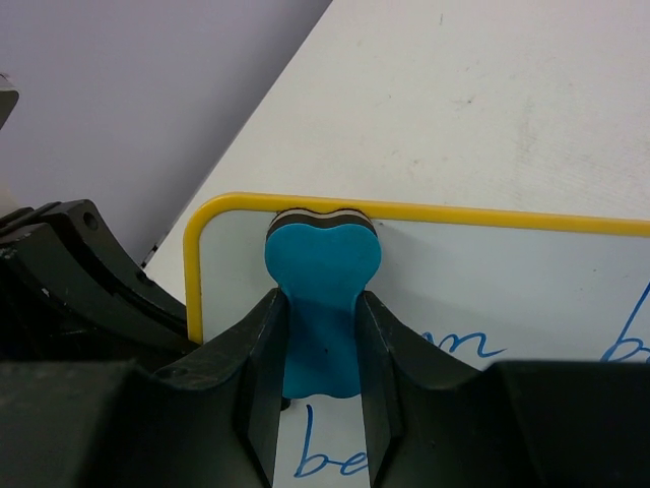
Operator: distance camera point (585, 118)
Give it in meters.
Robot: Depth: 0.363 m.
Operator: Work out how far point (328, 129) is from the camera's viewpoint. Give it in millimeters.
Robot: Approximately 507 mm.
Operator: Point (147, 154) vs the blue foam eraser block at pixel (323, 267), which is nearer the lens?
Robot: I'd say the blue foam eraser block at pixel (323, 267).
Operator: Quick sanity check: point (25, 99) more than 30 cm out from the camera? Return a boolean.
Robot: True
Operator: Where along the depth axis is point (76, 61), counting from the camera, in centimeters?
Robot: 46.2 cm.
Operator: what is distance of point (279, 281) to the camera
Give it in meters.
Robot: 0.136 m or so.
